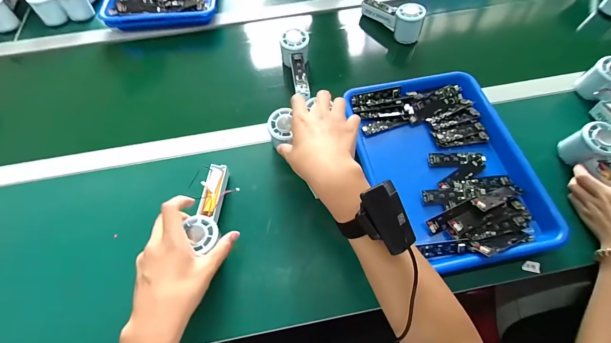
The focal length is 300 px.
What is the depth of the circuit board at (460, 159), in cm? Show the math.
Opposite edges: (428, 159), (486, 159)
Physical span ≈ 9.6 cm
Span in the image = 486 − 428 = 58 px
Distance = focal length × physical span / span in the image = 300 × 9.6 / 58 = 49.7 cm
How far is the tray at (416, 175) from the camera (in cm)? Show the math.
Opposite edges: (388, 82), (502, 261)
Physical span ≈ 34.3 cm
Span in the image = √((502 − 388)² + (261 − 82)²) = 212 px
Distance = focal length × physical span / span in the image = 300 × 34.3 / 212 = 48.5 cm
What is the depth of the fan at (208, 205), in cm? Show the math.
Opposite edges: (211, 164), (197, 254)
Physical span ≈ 13.4 cm
Span in the image = √((211 − 197)² + (254 − 164)²) = 91 px
Distance = focal length × physical span / span in the image = 300 × 13.4 / 91 = 44.2 cm
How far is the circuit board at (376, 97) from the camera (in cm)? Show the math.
Opposite edges: (351, 101), (400, 92)
Physical span ≈ 9.1 cm
Span in the image = √((400 − 351)² + (101 − 92)²) = 50 px
Distance = focal length × physical span / span in the image = 300 × 9.1 / 50 = 54.6 cm
